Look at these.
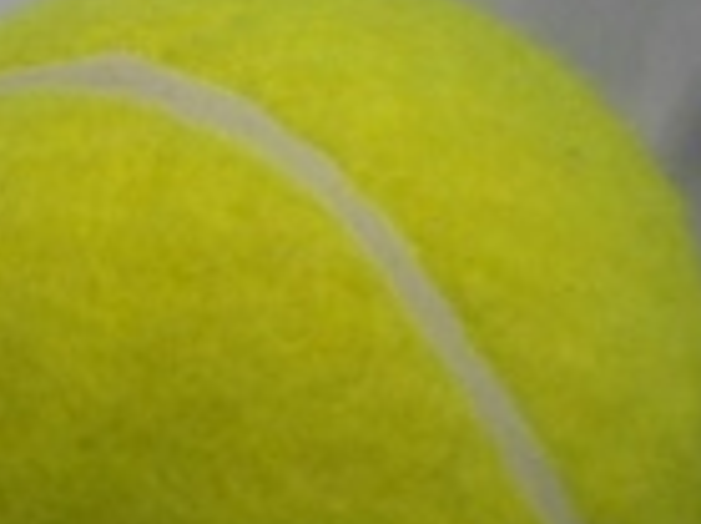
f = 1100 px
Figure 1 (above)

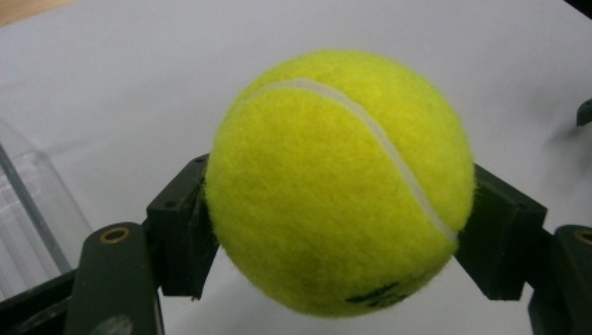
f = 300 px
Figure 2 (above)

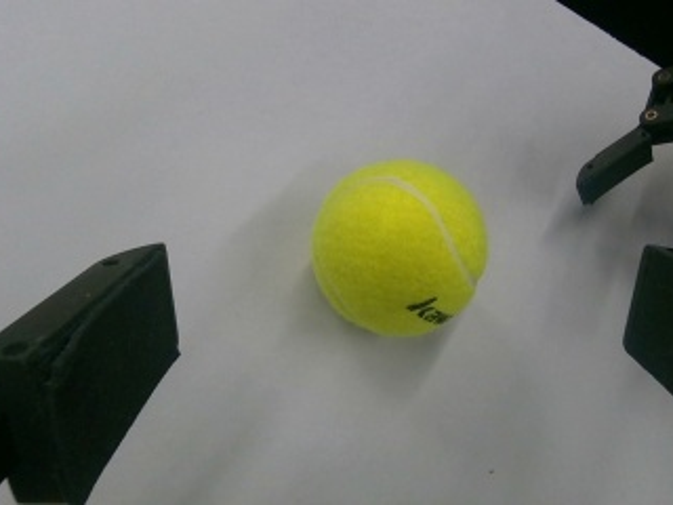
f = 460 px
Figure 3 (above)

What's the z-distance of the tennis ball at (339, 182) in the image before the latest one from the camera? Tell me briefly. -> Its depth is about 0.044 metres.
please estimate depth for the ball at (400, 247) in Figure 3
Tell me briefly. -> Approximately 0.145 metres.
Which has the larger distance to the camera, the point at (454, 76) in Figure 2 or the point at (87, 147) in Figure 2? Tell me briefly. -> Probably the point at (454, 76) in Figure 2.
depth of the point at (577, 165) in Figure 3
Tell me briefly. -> Maybe 0.277 metres.
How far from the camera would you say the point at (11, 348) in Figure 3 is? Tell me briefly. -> Looks like 0.060 metres.
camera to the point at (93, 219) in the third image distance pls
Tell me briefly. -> Maybe 0.188 metres.
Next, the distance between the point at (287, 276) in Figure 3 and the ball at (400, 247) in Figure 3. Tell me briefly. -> About 0.067 metres apart.
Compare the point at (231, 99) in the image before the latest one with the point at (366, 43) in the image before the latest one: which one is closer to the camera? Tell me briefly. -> Pretty sure it's the point at (231, 99) in the image before the latest one.
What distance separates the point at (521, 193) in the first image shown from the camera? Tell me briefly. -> Looks like 0.053 metres.
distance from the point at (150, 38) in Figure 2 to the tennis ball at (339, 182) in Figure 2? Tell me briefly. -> Looks like 0.272 metres.
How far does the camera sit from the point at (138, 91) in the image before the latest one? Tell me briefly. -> I'd estimate 0.234 metres.
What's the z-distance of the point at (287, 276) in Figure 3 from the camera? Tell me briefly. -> Roughly 0.197 metres from the viewpoint.
